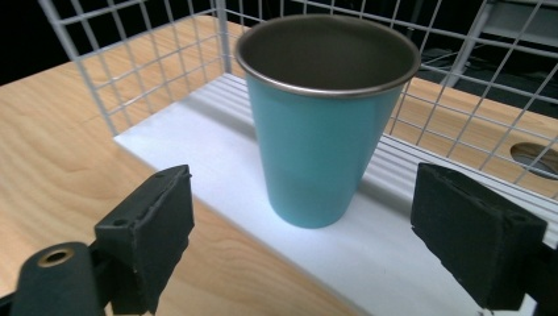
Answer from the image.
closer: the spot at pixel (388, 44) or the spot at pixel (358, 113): the spot at pixel (358, 113)
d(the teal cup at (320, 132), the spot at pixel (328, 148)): 0.012 m
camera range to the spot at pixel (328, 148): 0.139 m
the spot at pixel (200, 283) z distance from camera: 0.189 m
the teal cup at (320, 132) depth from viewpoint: 0.131 m
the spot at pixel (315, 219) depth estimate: 0.192 m
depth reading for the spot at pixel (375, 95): 0.117 m
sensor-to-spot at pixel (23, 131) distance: 0.297 m
